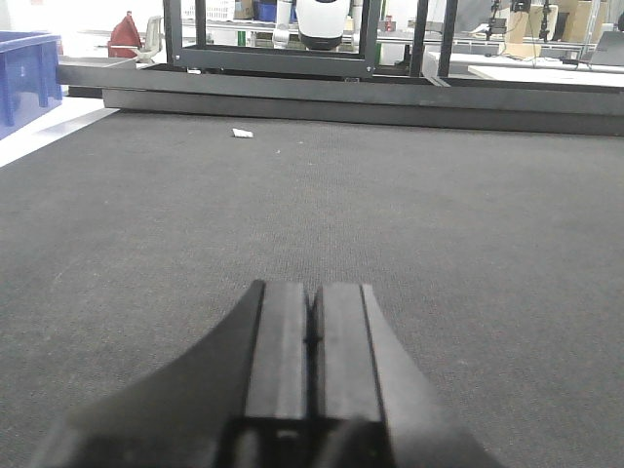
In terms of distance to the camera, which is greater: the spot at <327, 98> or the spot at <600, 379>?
The spot at <327, 98>.

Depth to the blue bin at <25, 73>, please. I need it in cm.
About 84.4 centimeters.

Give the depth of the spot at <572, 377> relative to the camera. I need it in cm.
About 31.7 centimeters.

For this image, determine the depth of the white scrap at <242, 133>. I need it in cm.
About 82.3 centimeters.

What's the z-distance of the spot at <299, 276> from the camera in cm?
About 41.5 centimeters.

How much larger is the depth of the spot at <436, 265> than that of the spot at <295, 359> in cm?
About 36.1 centimeters.

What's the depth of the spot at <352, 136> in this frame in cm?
About 86.1 centimeters.

